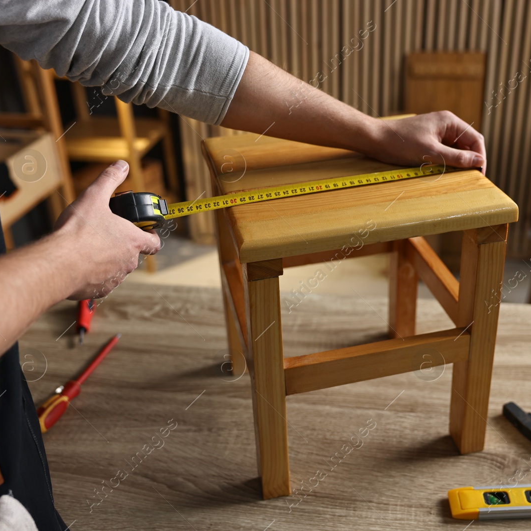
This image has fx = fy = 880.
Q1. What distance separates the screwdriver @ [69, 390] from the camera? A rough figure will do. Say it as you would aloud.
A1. one thousand one hundred seventy-six millimetres

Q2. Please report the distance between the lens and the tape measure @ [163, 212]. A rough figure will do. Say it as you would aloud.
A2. nine hundred fifty-two millimetres

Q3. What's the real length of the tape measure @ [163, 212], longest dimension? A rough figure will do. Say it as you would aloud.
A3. three hundred eighty-two millimetres

